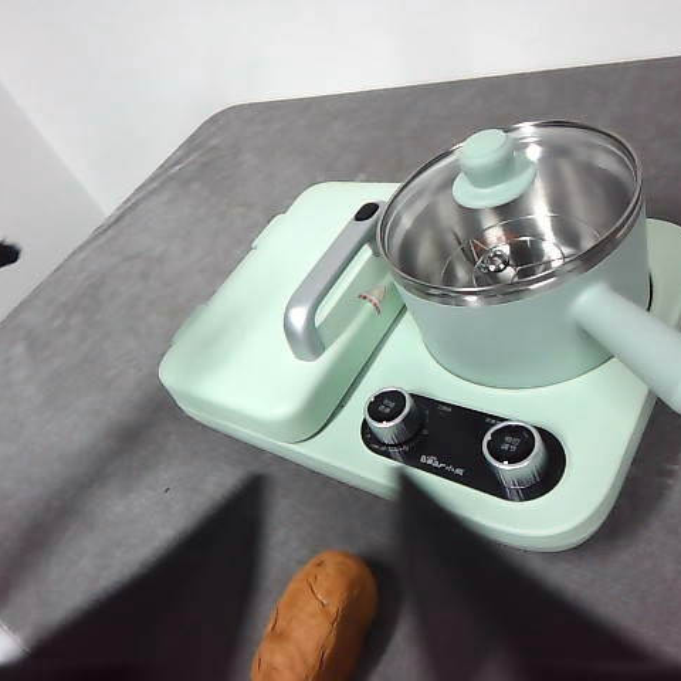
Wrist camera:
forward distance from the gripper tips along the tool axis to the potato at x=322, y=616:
18.1 cm.
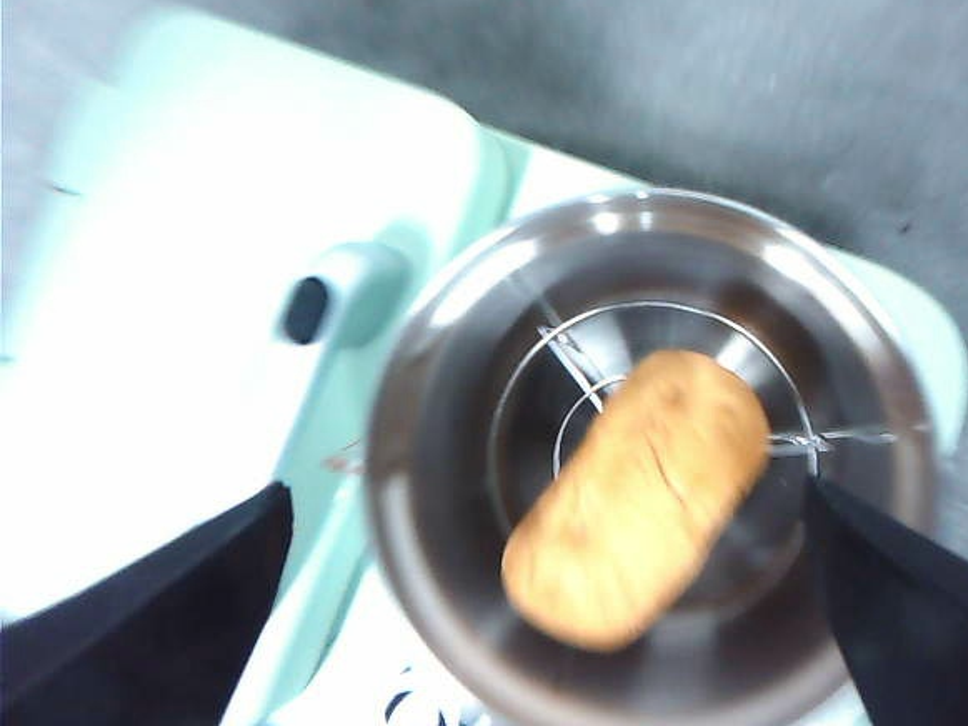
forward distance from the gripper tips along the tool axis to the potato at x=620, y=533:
6.0 cm.
